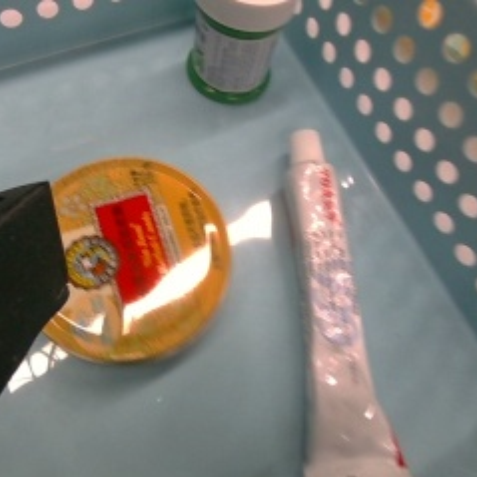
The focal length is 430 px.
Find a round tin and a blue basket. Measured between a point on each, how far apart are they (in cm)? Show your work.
Round tin: at (138, 262), depth ≈ 14.2 cm
Blue basket: at (382, 90), depth ≈ 17.3 cm
Offset across the image ≈ 11.2 cm
Depth offset = 17.3 − 14.2 = 3.1 cm
Distance = √(offset across the image² + depth offset²) = √(11.2² + 3.1²) = 11.6 cm
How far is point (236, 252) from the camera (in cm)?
17.4
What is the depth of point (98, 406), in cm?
14.8
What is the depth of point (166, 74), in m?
0.198
